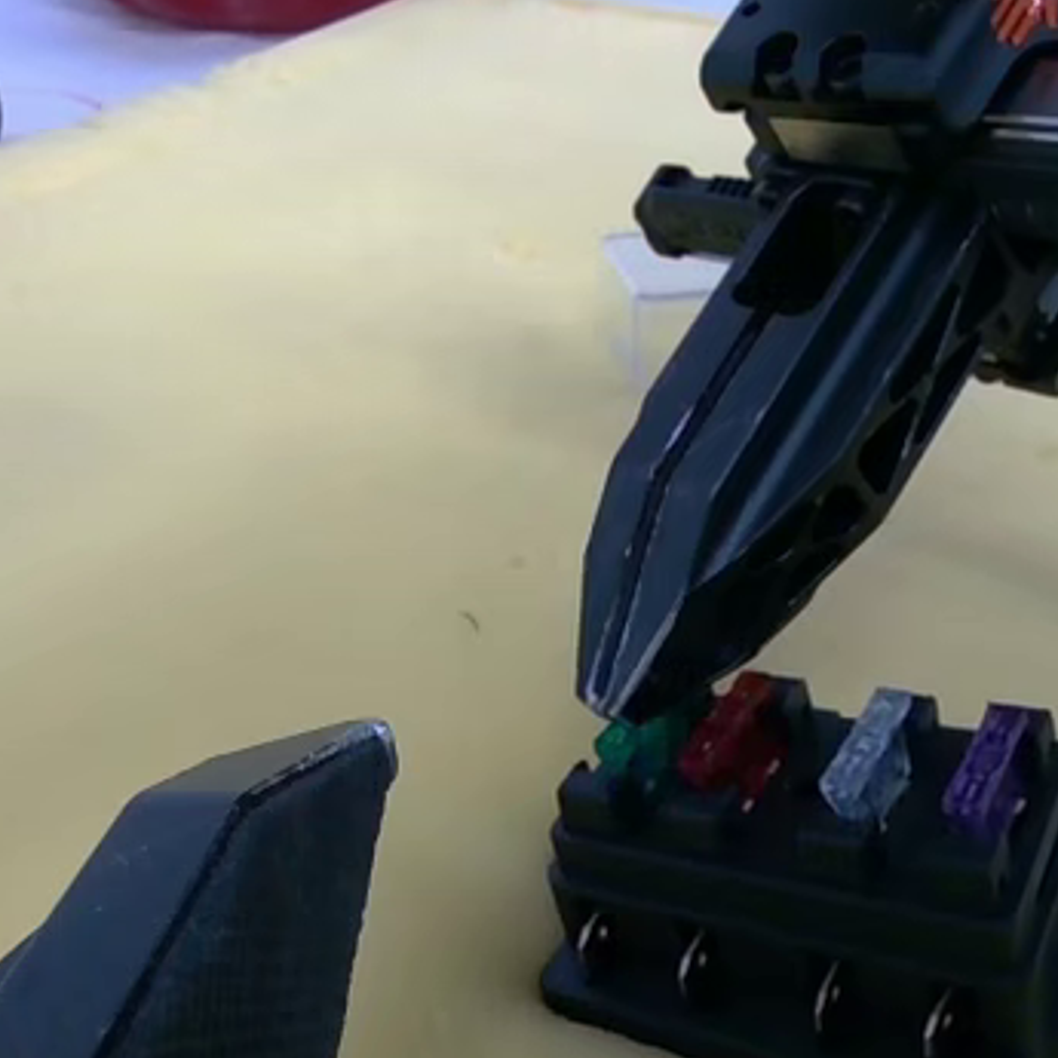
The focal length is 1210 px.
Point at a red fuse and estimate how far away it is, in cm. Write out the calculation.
Location: (734, 752)
Edges: (706, 793), (775, 696)
Size in the image = sqrt((775 - 706)^2 + (793 - 696)^2) = 119 px
True size: about 1.5 cm
Depth = focal length * true size / size in the image = 1210 * 1.5 / 119 = 15.3 cm
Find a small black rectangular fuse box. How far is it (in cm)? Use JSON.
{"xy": [912, 961], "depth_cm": 13.8}
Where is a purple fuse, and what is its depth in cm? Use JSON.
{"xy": [985, 792], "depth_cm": 13.8}
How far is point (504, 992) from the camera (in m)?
0.15
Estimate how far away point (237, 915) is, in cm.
7.2
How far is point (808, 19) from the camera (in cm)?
14.9
